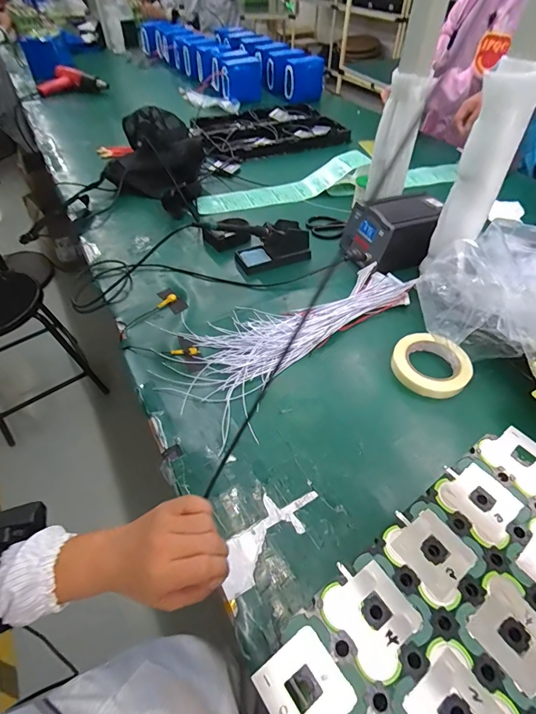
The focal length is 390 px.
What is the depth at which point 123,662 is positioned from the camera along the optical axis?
0.503 meters

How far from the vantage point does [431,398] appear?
1.923 feet

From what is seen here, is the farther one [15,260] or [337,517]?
[15,260]

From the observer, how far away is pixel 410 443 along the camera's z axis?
0.538 m

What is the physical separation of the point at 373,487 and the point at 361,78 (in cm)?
243.1

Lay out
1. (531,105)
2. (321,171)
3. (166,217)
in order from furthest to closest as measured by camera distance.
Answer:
(321,171)
(166,217)
(531,105)

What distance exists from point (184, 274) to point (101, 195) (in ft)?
1.413

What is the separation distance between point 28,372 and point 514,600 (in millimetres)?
1609

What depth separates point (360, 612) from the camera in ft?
0.914

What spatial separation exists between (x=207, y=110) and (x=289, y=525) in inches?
57.13

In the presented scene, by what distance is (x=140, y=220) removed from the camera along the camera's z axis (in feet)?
3.110

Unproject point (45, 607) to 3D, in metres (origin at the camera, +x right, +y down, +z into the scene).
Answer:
(-0.205, 0.231, 0.354)

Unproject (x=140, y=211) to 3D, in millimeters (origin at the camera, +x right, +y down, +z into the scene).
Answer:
(-317, -364, 962)

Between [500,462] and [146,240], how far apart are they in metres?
0.787

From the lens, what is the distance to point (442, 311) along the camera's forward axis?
0.608m

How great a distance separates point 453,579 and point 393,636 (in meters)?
0.065

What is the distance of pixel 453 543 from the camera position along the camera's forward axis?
312 mm

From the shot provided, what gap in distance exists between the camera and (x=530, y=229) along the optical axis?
0.652 metres

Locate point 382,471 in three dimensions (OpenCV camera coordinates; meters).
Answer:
(0.149, 0.149, 0.504)

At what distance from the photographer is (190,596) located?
340 millimetres

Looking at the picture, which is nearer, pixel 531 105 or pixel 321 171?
pixel 531 105

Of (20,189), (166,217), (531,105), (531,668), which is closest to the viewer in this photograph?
(531,668)

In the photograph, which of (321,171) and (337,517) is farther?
(321,171)
